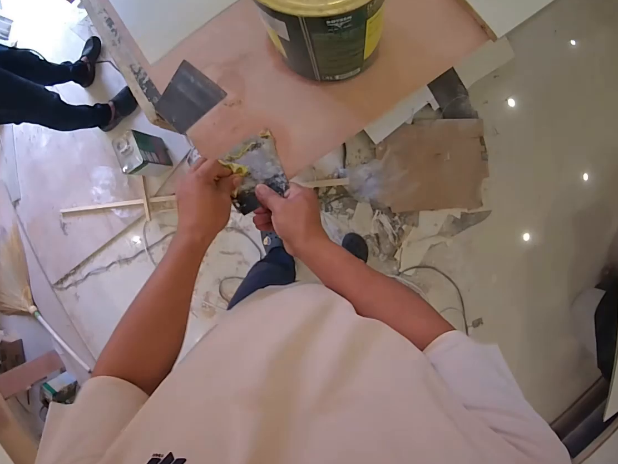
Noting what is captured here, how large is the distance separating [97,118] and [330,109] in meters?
1.152

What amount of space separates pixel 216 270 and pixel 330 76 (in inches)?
40.38

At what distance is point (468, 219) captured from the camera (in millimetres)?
1276

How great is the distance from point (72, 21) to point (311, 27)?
1.975 meters

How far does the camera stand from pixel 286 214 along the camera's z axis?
1.486 ft

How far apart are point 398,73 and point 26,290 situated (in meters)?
2.164

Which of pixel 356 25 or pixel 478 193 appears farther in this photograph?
pixel 478 193

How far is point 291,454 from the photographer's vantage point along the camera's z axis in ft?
0.635

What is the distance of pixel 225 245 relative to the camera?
1312 mm

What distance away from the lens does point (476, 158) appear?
1.225 m

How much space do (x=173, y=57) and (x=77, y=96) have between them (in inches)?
50.94

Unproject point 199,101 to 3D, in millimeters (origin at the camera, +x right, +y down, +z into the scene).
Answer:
(-167, -206, 495)

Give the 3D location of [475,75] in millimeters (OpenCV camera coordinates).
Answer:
(714, -609, 1182)

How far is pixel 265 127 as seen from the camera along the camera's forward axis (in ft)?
1.612

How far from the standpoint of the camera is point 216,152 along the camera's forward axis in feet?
1.648

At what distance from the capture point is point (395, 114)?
3.966 feet

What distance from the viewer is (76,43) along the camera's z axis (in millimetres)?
1329

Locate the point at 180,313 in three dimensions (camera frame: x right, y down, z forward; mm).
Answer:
(-147, 97, 375)

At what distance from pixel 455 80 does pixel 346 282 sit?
3.789ft
